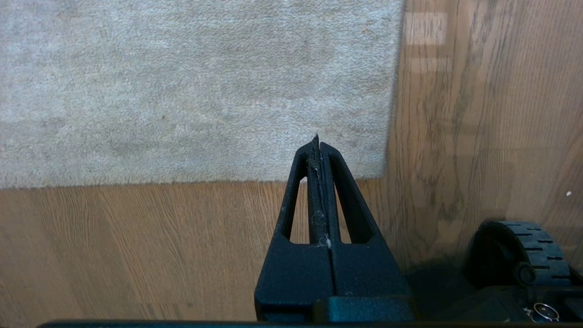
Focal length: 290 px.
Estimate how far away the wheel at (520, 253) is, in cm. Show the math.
True size: about 14.8 cm
Edge pixels: (468, 255), (562, 253)
Size in pixels = sqrt((562 - 468)^2 + (255 - 253)^2) = 94 px
Depth = focal length * true size / size in pixels = 290 * 14.8 / 94 = 45.7 cm
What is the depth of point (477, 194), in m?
0.50
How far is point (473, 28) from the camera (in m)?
0.40
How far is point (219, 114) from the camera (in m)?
0.44
